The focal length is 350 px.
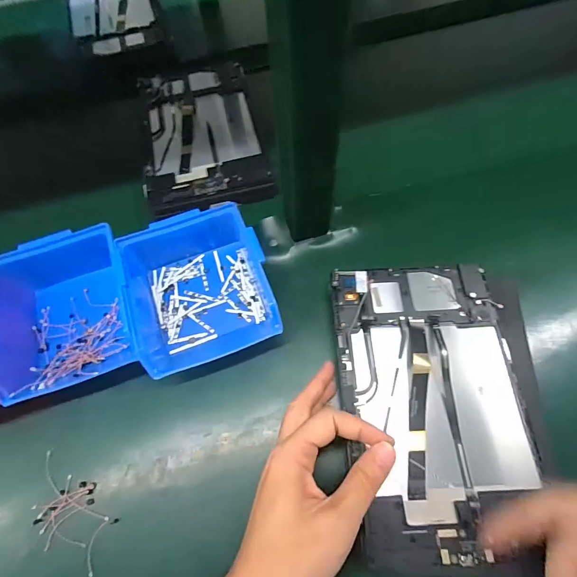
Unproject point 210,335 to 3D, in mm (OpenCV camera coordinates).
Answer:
(-79, 47, 356)

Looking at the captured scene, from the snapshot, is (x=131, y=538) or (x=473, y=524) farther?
(x=131, y=538)

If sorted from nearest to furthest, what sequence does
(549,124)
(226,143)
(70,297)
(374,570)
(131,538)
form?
(374,570)
(131,538)
(70,297)
(226,143)
(549,124)

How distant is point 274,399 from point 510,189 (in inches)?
33.99

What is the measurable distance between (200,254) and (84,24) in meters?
0.480

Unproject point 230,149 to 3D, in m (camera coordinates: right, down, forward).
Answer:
(-0.072, -0.173, 0.442)

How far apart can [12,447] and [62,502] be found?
121 mm

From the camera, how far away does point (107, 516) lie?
0.962 ft

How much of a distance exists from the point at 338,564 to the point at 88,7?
2.578 feet

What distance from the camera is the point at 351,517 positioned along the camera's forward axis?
21.6 cm

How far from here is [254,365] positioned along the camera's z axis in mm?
347

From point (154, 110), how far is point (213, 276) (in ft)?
0.894

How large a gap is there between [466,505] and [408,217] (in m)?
0.397

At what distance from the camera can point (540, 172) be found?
826 millimetres

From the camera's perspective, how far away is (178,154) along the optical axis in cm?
44.6

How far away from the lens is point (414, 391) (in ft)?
0.990

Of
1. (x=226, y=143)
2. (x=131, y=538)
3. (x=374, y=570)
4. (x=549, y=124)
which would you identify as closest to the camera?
(x=374, y=570)

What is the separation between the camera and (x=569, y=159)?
76.6cm

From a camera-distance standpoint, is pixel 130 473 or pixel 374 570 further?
pixel 130 473

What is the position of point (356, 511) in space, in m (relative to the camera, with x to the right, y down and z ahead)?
(0.042, 0.137, 0.218)

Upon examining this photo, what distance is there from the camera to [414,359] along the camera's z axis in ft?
1.002

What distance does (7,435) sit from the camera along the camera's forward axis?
363 millimetres

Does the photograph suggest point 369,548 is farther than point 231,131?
No
